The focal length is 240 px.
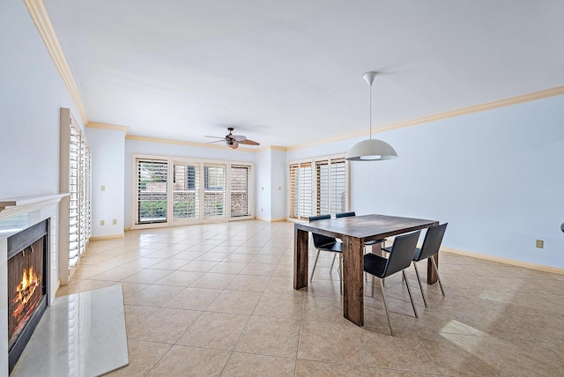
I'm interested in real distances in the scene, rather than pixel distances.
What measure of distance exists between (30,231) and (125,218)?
4.60 meters

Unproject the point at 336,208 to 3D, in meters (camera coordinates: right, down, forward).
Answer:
(1.36, 0.50, 6.04)

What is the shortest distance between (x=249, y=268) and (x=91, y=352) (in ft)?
6.30

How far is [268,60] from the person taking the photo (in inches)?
97.0

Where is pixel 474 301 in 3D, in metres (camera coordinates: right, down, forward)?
(1.94, 1.14, 2.42)

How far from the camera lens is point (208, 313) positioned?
221cm

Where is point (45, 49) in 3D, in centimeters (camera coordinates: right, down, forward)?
(-202, -118, 205)

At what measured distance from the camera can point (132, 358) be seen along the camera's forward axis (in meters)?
1.62

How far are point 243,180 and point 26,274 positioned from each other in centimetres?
615

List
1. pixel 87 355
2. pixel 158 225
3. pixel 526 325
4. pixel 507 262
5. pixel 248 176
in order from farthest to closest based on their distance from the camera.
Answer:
pixel 248 176 → pixel 158 225 → pixel 507 262 → pixel 526 325 → pixel 87 355

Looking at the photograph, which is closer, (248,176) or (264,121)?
(264,121)

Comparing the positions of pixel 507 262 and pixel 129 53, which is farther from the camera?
pixel 507 262

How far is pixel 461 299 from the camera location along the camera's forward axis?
2479 mm

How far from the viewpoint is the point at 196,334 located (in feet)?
6.22

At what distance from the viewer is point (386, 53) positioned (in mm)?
2338

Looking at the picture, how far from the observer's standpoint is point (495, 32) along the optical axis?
2.01m

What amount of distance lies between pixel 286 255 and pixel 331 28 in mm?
3211

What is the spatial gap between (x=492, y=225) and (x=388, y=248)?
82.0 inches

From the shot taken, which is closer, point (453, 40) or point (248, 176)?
point (453, 40)

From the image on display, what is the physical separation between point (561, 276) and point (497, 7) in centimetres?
344

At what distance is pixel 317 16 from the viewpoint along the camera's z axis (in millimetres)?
1831

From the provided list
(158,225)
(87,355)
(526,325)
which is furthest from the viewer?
(158,225)

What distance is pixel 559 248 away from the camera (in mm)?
3162
